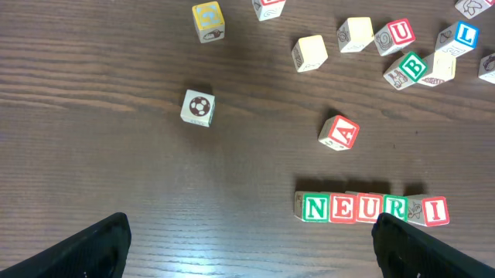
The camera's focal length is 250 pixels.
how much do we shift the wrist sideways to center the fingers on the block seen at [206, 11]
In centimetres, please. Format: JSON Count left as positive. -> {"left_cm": 4.7}
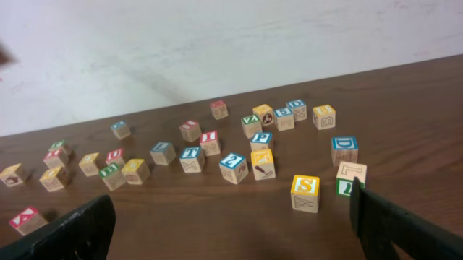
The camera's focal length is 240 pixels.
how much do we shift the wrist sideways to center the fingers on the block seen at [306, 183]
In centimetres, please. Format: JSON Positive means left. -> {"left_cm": -8.9}
